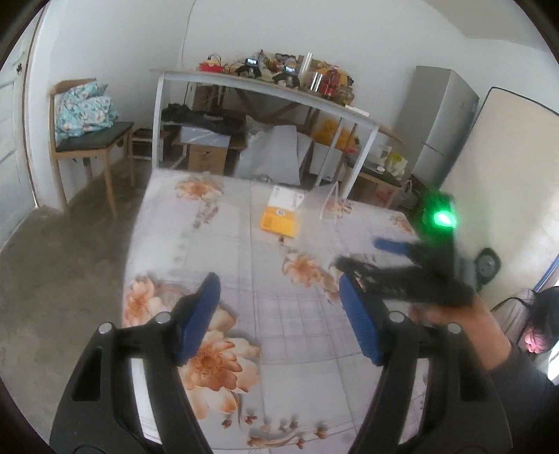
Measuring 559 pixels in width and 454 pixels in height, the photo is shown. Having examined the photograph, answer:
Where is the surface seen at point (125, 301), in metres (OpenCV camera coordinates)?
(-0.202, 0.100, 0.213)

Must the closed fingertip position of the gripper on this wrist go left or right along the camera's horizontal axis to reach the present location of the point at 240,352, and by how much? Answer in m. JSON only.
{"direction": "left", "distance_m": 0.047}

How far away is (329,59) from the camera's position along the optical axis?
1699mm

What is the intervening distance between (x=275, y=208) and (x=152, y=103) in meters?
1.92

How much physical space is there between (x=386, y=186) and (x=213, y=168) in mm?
1074

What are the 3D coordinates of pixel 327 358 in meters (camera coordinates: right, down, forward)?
(0.062, 0.175, 0.238)

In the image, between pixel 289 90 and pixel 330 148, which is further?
pixel 330 148

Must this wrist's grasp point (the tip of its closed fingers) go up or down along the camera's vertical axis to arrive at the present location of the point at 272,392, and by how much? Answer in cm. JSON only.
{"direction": "down", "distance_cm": 15.6}

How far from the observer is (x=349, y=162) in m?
1.26

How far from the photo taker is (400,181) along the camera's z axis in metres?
1.90

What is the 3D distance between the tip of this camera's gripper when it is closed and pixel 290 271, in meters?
0.22

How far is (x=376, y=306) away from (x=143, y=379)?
0.24 m

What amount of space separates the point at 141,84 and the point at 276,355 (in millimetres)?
2023

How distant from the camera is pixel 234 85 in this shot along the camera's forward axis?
835mm

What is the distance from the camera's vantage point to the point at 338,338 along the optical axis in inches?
10.41

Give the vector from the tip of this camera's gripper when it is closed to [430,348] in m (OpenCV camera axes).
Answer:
(0.061, 0.015, -0.071)

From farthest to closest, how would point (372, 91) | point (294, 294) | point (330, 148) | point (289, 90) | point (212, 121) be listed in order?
point (372, 91) > point (330, 148) > point (212, 121) > point (289, 90) > point (294, 294)

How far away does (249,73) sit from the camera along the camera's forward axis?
1.05m

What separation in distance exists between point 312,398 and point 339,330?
111mm

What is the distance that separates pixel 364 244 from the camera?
1.510 ft

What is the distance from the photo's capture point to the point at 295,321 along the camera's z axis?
0.896 feet

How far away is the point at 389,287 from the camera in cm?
14.3

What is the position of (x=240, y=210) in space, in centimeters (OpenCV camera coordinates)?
(-8.1, -2.9, 42.8)

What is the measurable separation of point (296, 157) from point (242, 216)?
1.24 metres

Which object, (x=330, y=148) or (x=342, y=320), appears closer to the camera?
(x=342, y=320)

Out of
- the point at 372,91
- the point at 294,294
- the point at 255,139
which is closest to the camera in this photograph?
the point at 294,294

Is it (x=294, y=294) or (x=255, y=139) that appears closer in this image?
(x=294, y=294)
